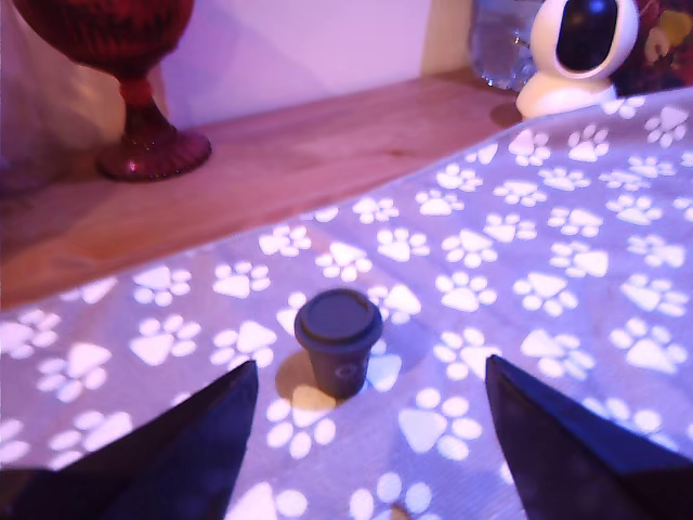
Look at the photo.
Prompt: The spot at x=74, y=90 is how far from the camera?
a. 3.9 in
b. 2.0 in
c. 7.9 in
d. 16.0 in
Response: d

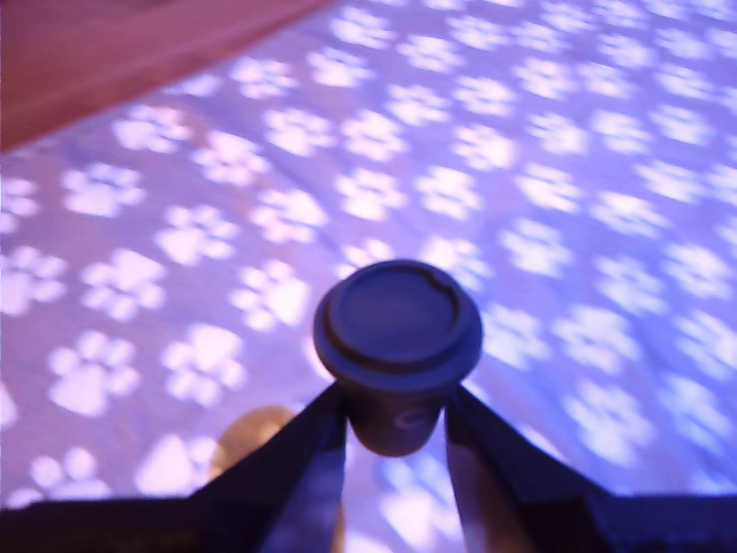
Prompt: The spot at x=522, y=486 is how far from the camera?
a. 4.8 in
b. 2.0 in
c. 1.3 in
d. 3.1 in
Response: d

